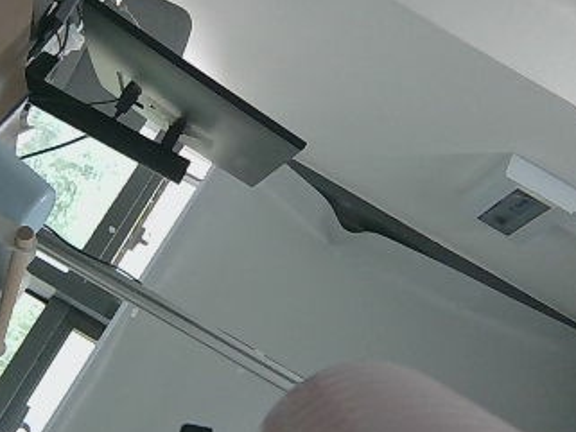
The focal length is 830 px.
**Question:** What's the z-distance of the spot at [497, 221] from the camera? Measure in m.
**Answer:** 2.8

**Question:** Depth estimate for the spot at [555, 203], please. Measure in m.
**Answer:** 2.6

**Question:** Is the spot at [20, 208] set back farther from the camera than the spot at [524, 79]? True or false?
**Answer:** false

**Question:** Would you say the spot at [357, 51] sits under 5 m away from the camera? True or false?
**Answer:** true

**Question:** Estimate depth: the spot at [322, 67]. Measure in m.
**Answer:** 2.7

